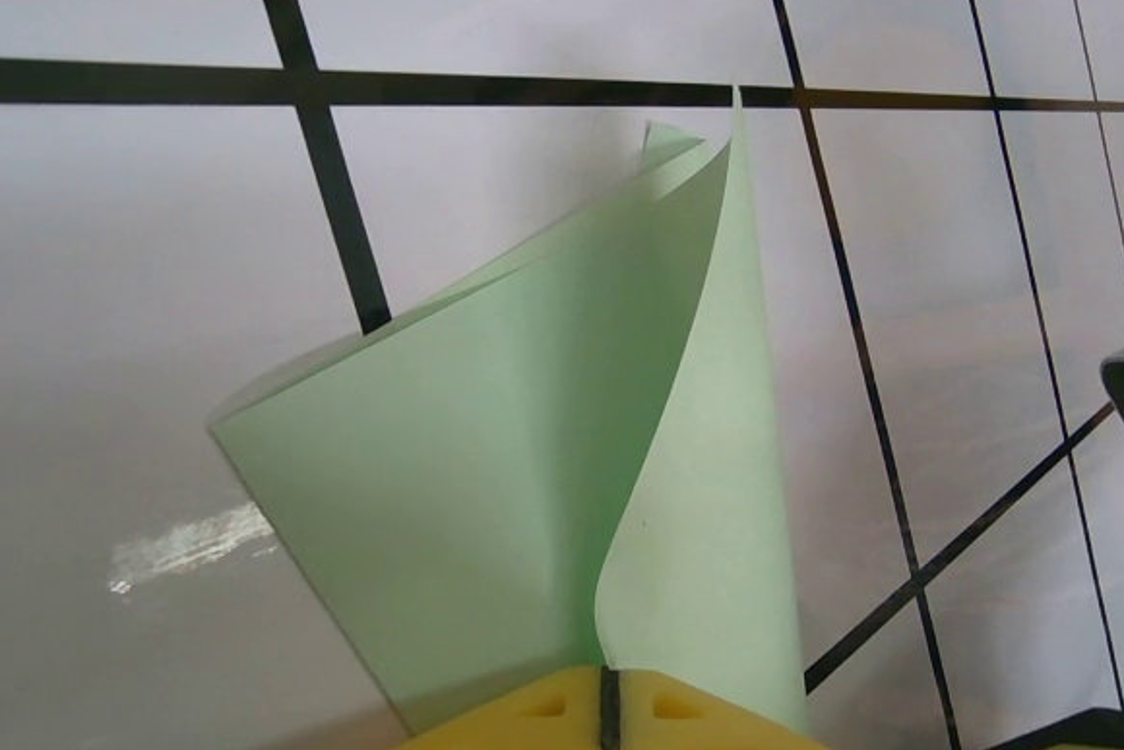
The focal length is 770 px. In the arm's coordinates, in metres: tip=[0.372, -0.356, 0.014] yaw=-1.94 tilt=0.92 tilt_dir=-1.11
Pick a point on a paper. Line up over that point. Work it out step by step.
Paper: at (522, 487)
Where the gripper would land: (576, 700)
Error right in the picture ≈ -0.011 m
Error up in the picture ≈ 0.027 m
Picture right, in the arm's axes = (cos(yaw), sin(yaw)) = (cos(-1.94), sin(-1.94)) = (-0.361, -0.933)
Picture up, in the arm's axes = (-sin(yaw), cos(yaw)) = (0.933, -0.361)
Move = error right · picture right + error up · picture up = -0.011 · (-0.361, -0.933) + 0.027 · (0.933, -0.361) = (0.029, 0.001) m
Target = tip + move = (0.372, -0.356) + (0.029, 0.001) = (0.401, -0.355) m
Distance to move = √(0.029² + 0.001²) = 0.029 m
Lined up before moving (within 0.02 m)? 0.029 ≥ 0.02, so no
